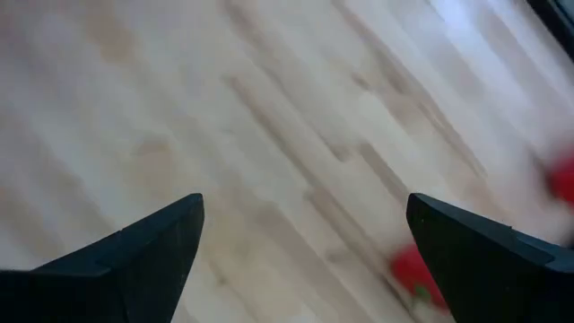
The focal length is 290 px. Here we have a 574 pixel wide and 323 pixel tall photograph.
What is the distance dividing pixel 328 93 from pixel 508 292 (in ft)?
0.97

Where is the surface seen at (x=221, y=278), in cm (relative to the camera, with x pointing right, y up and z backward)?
(-6.9, -12.1, -30.3)

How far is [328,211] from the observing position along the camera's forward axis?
1.078ft

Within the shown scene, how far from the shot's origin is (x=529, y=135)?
384mm

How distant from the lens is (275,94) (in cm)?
33.0

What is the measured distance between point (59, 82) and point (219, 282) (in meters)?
0.26

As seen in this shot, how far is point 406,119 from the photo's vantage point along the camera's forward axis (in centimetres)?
35.6

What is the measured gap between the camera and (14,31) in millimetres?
289

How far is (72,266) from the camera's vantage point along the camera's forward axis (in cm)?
5.7

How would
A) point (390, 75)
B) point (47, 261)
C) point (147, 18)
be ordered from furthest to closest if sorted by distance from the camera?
point (390, 75), point (147, 18), point (47, 261)

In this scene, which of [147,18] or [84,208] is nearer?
[84,208]

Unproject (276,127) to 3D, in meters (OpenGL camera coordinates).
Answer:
(-0.012, 0.038, -0.327)

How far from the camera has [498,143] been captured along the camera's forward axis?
14.77 inches

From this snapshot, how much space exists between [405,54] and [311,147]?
0.565 ft

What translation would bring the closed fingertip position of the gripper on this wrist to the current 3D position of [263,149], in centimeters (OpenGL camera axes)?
(-3.7, 3.2, -21.3)

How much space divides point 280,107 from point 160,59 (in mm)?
138

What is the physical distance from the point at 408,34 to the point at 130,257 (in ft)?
1.31

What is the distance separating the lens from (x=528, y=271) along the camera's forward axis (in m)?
0.06

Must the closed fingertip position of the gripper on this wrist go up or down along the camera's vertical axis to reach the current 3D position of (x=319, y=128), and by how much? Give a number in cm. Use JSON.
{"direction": "up", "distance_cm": 5.7}

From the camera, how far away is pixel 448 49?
1.229ft

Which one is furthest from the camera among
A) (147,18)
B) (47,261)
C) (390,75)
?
(390,75)

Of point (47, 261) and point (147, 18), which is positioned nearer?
point (47, 261)

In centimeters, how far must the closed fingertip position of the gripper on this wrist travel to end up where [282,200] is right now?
21.3

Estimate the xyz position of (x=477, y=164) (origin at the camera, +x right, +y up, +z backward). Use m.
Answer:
(0.241, -0.003, -0.367)

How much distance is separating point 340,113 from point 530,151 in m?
0.27

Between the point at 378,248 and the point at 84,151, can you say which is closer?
the point at 84,151

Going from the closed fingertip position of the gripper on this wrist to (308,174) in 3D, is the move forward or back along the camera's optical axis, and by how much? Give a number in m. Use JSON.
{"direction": "forward", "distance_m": 0.219}
